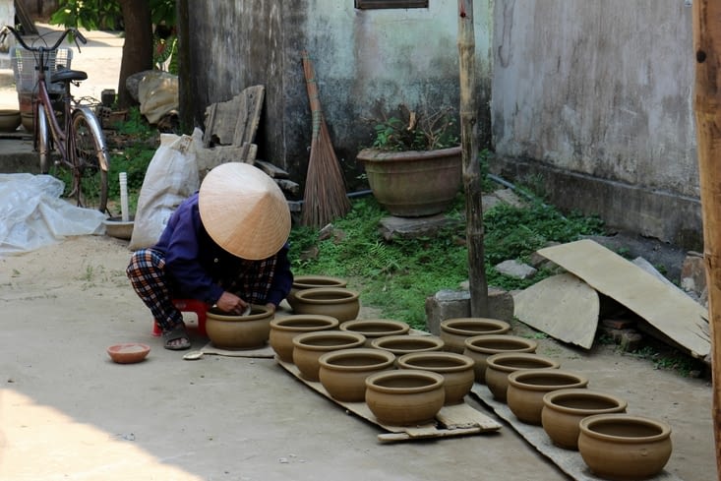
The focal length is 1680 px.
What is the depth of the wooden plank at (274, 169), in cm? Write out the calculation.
Edge pixels: (255, 161), (289, 178)
Actual size ≈ 31.8 cm
Size in pixels = √((289 - 255)² + (178 - 161)²) = 38 px
Distance = focal length × actual size / size in pixels = 1680 × 31.8 / 38 = 1405.9 cm
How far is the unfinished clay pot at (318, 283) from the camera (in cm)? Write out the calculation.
Edge pixels: (289, 306), (345, 280)
Actual size ≈ 37.9 cm
Size in pixels = √((345 - 289)² + (306 - 280)²) = 62 px
Distance = focal length × actual size / size in pixels = 1680 × 37.9 / 62 = 1027.0 cm
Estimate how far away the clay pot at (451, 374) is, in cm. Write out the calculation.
Edge pixels: (396, 364), (474, 364)
Actual size ≈ 36.4 cm
Size in pixels = 474 - 396 = 78 px
Distance = focal length × actual size / size in pixels = 1680 × 36.4 / 78 = 784.0 cm
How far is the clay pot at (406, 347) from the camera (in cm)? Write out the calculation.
Edge pixels: (372, 347), (442, 340)
Actual size ≈ 36.1 cm
Size in pixels = √((442 - 372)² + (347 - 340)²) = 70 px
Distance = focal length × actual size / size in pixels = 1680 × 36.1 / 70 = 866.4 cm
